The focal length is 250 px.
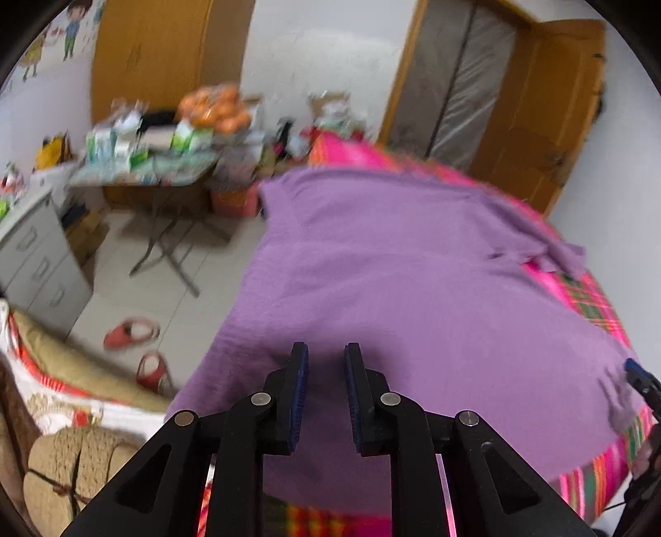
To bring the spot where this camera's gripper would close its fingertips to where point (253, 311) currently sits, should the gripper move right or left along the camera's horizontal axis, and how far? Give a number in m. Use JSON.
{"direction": "left", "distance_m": 0.044}

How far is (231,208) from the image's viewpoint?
135.4 cm

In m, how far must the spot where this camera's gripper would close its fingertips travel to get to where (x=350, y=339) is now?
0.017

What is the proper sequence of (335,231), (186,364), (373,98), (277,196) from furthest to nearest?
(373,98) > (186,364) > (277,196) > (335,231)

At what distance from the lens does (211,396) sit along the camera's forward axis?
9.8 cm

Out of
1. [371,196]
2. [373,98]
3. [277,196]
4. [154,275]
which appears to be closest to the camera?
[277,196]

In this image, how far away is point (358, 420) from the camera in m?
0.073

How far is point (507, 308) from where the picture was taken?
0.192 meters

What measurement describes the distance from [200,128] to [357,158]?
69.8 centimetres

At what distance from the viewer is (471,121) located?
4.758 feet

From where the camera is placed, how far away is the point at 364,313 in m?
0.156

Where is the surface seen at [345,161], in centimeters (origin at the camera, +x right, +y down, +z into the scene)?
(2.8, -20.7, 39.6)

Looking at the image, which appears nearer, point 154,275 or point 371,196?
point 371,196

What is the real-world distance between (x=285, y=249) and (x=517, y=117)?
72.17 inches

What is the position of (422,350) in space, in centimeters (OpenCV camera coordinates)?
(5.7, 4.1, 14.6)

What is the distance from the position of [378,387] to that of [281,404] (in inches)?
1.40

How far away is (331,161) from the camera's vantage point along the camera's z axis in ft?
1.252

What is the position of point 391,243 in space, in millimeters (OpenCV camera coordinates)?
(56, -36, 220)

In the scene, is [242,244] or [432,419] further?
[242,244]

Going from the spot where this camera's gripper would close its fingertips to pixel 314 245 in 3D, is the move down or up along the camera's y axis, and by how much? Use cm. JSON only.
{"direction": "up", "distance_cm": 6.4}

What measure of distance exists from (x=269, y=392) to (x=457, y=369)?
0.121 meters

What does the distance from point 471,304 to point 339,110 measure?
144.5 centimetres

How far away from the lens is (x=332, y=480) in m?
0.090

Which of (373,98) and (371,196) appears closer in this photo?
(371,196)

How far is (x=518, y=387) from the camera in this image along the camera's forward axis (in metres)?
0.141

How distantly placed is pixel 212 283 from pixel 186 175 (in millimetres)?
591

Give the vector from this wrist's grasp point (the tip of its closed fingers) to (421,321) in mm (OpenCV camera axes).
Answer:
(62, -10, 31)
